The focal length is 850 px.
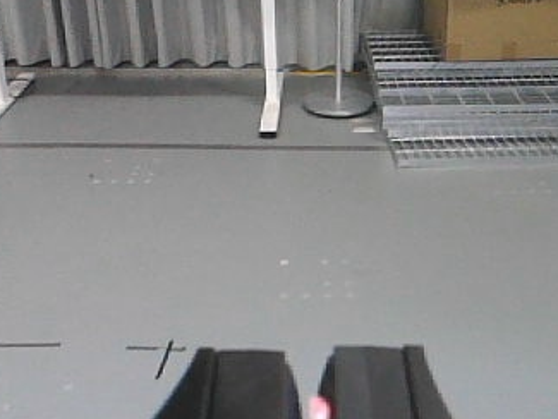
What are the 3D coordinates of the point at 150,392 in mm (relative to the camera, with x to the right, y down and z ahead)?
(-255, 364, 1713)

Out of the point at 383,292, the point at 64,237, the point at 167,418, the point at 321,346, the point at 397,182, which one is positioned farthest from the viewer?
the point at 397,182

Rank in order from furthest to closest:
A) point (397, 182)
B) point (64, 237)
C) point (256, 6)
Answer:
point (256, 6)
point (397, 182)
point (64, 237)

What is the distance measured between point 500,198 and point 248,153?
0.83 meters

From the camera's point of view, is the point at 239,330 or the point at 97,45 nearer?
the point at 239,330

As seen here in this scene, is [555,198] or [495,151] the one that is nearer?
[555,198]

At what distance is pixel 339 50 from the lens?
10.300 feet

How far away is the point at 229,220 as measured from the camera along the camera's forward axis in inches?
93.13

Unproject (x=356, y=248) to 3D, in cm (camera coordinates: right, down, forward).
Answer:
(20.4, 10.1, 222.1)

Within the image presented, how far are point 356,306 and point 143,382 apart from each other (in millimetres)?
525

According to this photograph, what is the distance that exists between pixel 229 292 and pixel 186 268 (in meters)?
0.16

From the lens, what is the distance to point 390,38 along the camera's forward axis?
10.775ft

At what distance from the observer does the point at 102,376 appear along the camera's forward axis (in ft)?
5.81

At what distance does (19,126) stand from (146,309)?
51.93 inches

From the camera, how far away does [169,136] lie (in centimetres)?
292.1

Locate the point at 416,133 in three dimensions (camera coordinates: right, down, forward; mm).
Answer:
(460, -256, 2811)

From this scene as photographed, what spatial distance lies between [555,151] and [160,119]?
1376 millimetres

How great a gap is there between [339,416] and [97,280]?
2.06m

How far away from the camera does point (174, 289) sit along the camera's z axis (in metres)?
2.06

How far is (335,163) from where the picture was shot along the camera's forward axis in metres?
2.71

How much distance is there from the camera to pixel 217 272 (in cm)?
212.8

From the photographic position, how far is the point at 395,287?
2043 millimetres

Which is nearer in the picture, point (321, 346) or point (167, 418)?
point (167, 418)
